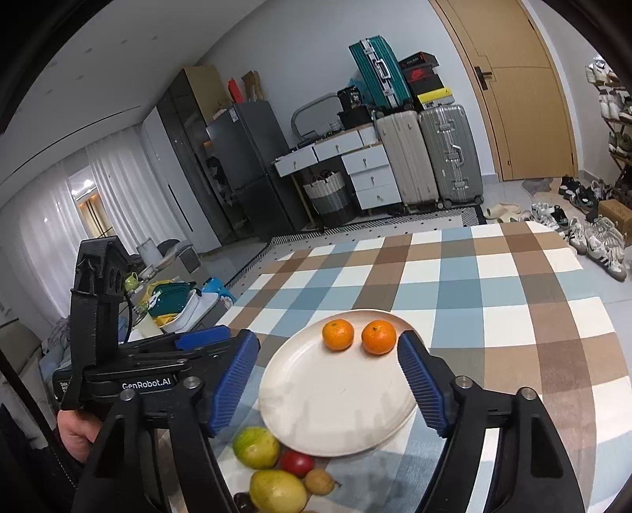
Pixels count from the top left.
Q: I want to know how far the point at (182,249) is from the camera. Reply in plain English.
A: Relative to the camera, the point at (182,249) sits at a depth of 145.2 cm.
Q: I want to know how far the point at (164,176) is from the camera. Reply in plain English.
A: Relative to the camera, the point at (164,176) sits at a depth of 248.0 cm.
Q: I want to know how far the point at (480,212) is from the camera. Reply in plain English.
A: Relative to the camera, the point at (480,212) sits at a depth of 137.0 cm.
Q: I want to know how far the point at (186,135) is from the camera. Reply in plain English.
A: Relative to the camera, the point at (186,135) sits at a depth of 206.2 cm.
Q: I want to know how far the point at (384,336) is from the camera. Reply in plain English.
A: Relative to the camera, the point at (384,336) sits at a depth of 23.4 cm.
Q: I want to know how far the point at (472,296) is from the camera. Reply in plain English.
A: Relative to the camera, the point at (472,296) sits at a depth of 26.2 cm.
